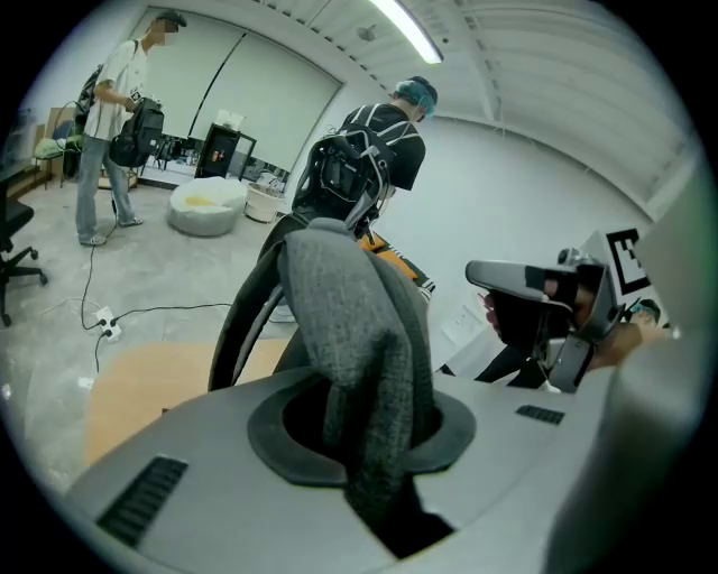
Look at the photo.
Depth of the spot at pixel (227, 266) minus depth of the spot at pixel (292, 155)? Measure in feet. about -3.5 ft
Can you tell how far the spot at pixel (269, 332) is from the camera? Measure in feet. about 3.3 ft
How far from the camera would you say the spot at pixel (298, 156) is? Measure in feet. about 7.6 ft
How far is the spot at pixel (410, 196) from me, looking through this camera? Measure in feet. about 6.6 ft
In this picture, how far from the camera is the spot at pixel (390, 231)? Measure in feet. about 7.2 ft
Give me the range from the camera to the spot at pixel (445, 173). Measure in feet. about 5.6 ft
